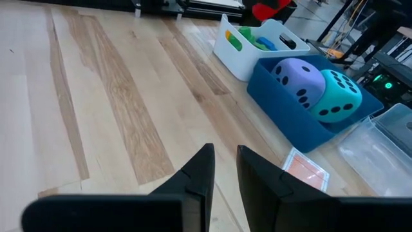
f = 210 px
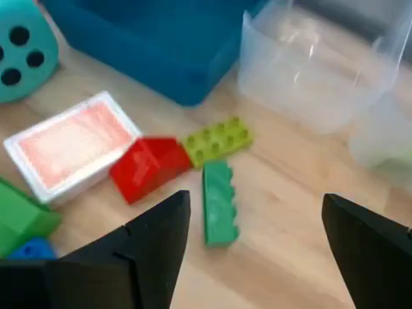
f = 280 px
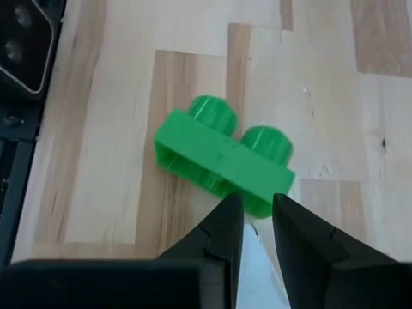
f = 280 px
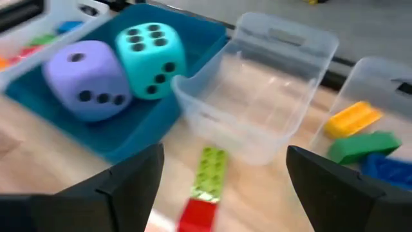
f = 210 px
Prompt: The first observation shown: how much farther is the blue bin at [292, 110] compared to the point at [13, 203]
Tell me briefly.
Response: Roughly 15.9 cm.

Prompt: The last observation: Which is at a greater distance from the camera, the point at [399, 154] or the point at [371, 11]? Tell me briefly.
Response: The point at [371, 11] is farther.

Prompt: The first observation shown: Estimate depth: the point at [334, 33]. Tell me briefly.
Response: Maybe 359.7 cm.

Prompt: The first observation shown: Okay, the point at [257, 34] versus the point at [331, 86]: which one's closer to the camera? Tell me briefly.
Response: the point at [331, 86]

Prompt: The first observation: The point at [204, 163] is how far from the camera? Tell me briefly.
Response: The camera is 8.1 cm from the point at [204, 163].

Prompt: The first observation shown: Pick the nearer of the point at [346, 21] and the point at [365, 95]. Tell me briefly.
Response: It looks like the point at [365, 95] is nearer.

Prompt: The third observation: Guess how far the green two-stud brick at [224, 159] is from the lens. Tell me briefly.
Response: Estimated at 12.4 cm.

